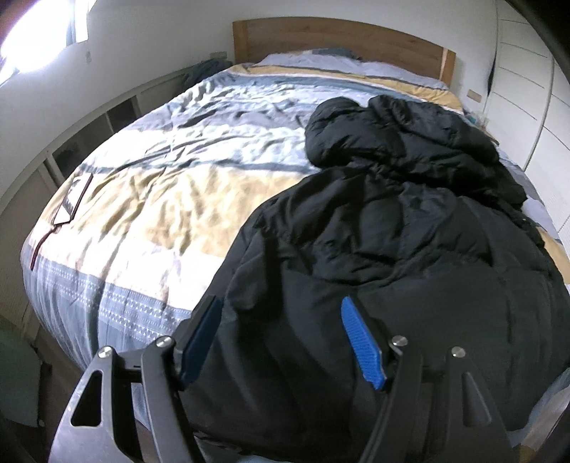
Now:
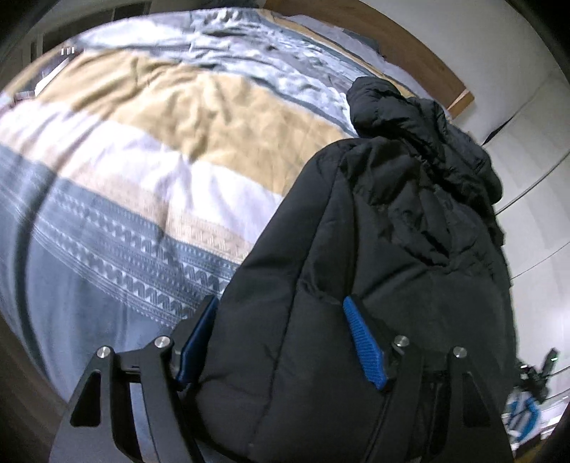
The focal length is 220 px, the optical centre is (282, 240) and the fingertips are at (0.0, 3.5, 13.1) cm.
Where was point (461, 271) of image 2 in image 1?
[411, 275]
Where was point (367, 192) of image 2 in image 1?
[289, 235]
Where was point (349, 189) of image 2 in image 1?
[265, 243]
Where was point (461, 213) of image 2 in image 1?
[428, 203]
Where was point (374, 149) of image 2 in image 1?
[291, 196]
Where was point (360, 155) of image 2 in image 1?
[277, 207]
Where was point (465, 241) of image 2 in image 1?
[418, 240]
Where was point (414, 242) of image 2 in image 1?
[332, 270]
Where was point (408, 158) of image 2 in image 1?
[340, 182]
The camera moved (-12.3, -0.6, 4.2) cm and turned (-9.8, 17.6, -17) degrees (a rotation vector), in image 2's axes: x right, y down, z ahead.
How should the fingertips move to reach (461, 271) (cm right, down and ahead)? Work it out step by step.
Same point in image 1: (411, 275)
Lens distortion: too large to triangulate
Depth by eye ≈ 15.8 cm
Right of the camera ≈ 17.3 cm
Down from the camera ≈ 2.9 cm
From the fingertips = (right, down, depth) − fingertips = (17.3, 2.9, 15.8) − (0.0, 3.5, 13.1) = (17.3, -0.6, 2.7) cm
Would closing now pinch that exact spot? no
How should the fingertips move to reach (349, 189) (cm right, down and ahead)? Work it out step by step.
Same point in image 1: (265, 243)
Lens distortion: small
Corrected for the turn = (265, 243) rotated by (9.8, -17.6, 17) degrees = (199, 188)
Shift in x = 199 − 349 = -150 px
Pixels from centre = 199 − 282 = -83 px
Depth = (focal length × move right − pixels from centre × move ahead) ÷ shift = (220 × (-12.3) − (-83) × 4.2) ÷ (-150) = (-2706 − (-348.6)) ÷ (-150) = -2357.4 ÷ (-150) = 15.7 cm
Right of the camera ≈ 5.1 cm
Down from the camera ≈ -3.9 cm
From the fingertips = (right, down, depth) − fingertips = (5.1, -3.9, 15.7) − (0.0, 3.5, 13.1) = (5.1, -7.4, 2.6) cm
Would closing now pinch that exact spot? no
